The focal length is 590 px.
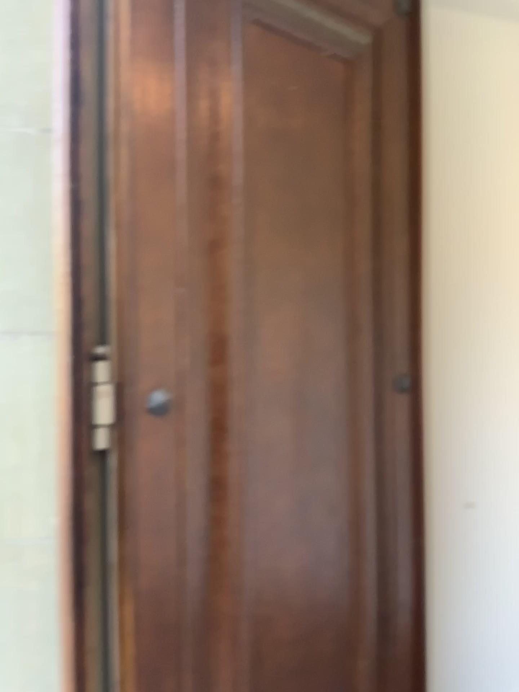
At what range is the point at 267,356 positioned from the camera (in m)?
1.62

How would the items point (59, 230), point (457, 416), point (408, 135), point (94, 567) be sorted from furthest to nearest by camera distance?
point (457, 416) > point (408, 135) > point (94, 567) > point (59, 230)

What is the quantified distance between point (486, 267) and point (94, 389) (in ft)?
5.63

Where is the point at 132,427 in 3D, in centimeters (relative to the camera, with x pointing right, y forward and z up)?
(-29, 135, -20)

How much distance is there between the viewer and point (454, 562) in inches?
92.0

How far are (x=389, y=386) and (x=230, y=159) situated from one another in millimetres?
933

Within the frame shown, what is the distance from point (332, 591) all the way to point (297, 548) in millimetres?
220

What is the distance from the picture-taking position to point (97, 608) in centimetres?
136

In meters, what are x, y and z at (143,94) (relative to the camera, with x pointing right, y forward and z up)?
(-0.27, 1.37, 0.57)

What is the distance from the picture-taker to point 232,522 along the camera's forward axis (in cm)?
151

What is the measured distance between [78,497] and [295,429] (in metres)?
0.64

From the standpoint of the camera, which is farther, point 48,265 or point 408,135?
point 408,135

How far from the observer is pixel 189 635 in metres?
1.44

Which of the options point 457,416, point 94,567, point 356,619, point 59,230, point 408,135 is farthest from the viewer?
point 457,416

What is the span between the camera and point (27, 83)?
56.9 inches

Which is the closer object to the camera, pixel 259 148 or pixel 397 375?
pixel 259 148

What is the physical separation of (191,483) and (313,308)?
2.05ft

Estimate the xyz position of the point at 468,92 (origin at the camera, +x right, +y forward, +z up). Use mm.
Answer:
(840, 2352, 989)

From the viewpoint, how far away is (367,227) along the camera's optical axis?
191 centimetres

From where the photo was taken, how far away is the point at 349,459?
1.81m

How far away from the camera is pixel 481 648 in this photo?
7.74 feet

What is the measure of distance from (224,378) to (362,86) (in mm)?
1083

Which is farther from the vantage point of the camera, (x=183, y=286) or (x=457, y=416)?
(x=457, y=416)
